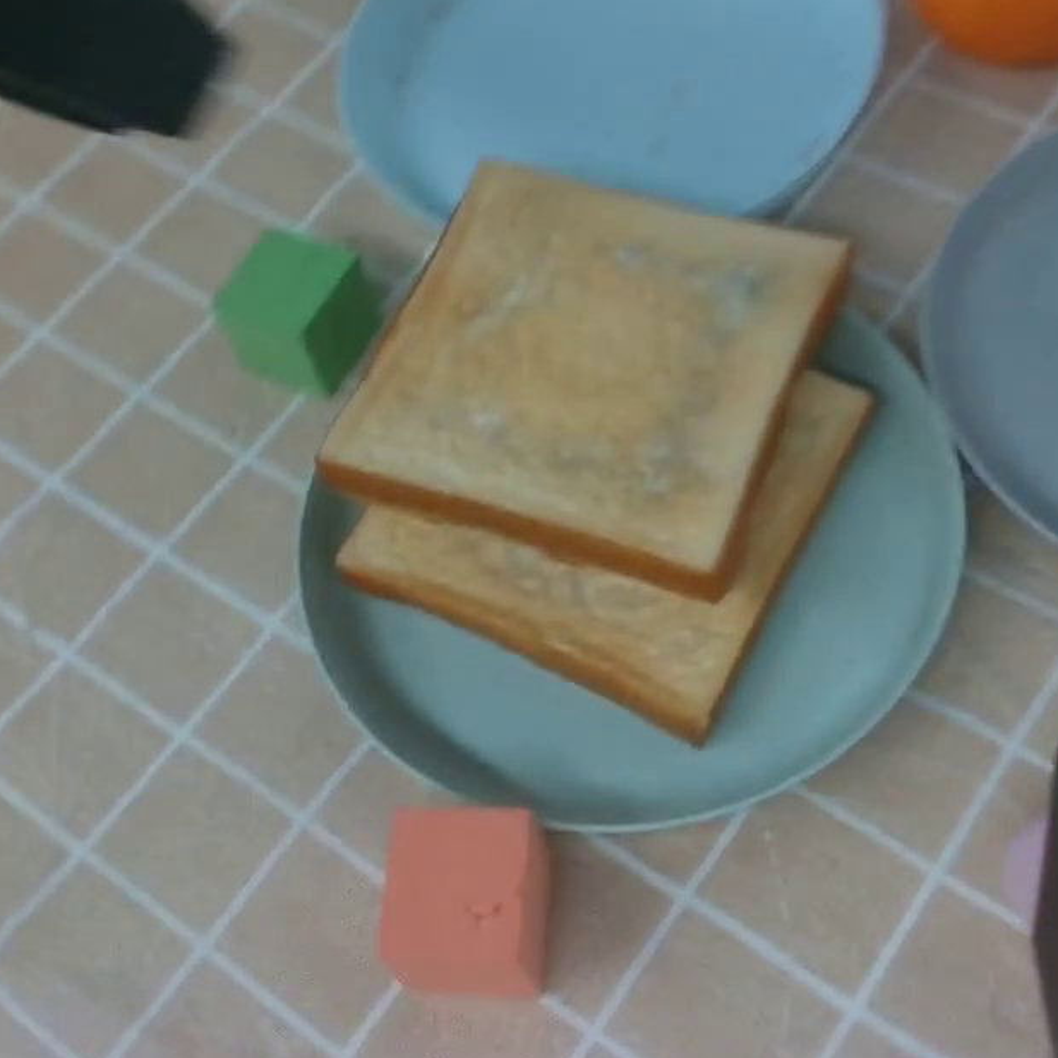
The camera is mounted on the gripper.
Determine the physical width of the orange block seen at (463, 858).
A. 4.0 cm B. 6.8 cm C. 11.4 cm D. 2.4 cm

A

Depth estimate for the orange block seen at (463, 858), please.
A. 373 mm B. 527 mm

A

